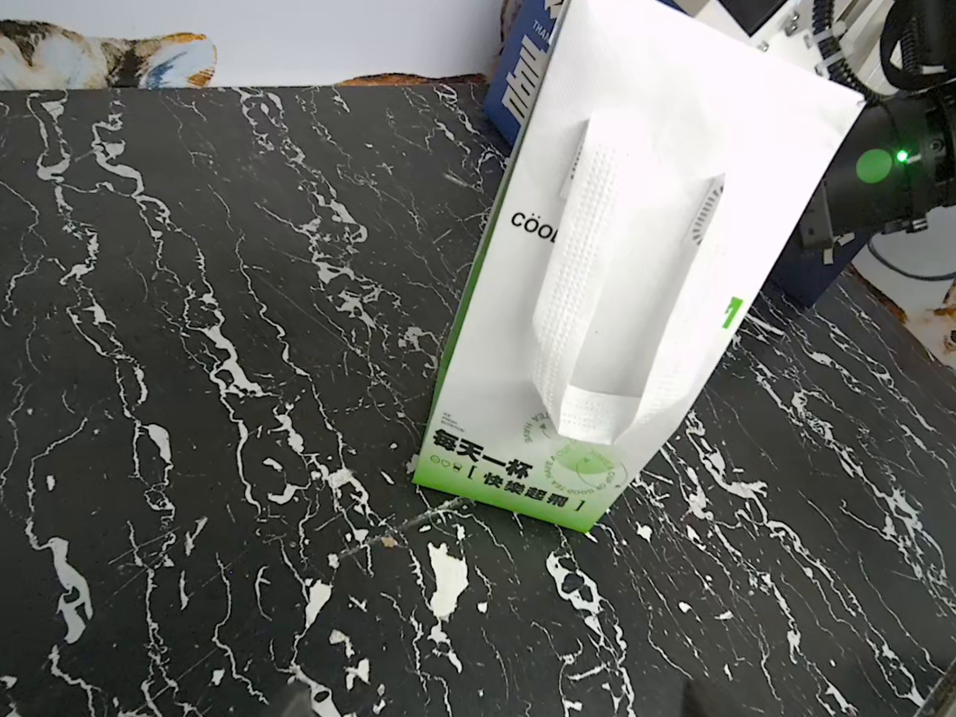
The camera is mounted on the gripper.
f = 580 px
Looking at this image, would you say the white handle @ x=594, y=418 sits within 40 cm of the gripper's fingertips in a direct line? Yep
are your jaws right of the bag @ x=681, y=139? Nope
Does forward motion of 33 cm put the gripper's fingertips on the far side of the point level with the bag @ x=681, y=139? Yep
